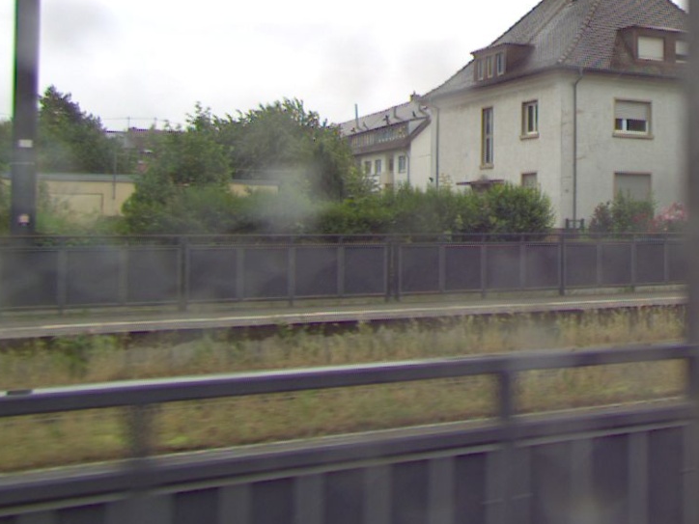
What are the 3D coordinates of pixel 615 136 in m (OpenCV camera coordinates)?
(10.62, -4.78, 36.64)

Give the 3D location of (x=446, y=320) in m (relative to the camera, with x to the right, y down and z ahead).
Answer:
(1.19, 0.68, 11.45)

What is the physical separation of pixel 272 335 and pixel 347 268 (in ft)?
10.0

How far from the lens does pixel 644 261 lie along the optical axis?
611 inches

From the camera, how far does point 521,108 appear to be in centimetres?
3849

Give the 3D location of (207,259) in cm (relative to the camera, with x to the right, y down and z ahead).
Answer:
(-179, -5, 1289)

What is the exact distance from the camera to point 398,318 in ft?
36.9

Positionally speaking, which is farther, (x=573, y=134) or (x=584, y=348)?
(x=573, y=134)

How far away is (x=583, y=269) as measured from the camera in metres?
15.0

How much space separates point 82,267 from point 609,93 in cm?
2835

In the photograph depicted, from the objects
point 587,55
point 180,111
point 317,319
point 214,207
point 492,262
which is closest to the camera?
point 317,319

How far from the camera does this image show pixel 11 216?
17.8m

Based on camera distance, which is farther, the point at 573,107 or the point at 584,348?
the point at 573,107

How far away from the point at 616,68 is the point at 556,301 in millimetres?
26527

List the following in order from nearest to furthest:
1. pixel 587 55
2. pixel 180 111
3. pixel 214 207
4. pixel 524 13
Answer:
pixel 214 207, pixel 180 111, pixel 587 55, pixel 524 13

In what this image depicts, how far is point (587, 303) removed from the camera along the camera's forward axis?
39.7 ft

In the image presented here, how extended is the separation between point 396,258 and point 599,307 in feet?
10.3

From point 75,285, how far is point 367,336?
384 centimetres

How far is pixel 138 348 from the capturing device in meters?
10.2

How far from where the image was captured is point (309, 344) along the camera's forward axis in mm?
10484

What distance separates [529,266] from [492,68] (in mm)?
27119

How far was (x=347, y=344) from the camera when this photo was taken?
35.2 feet
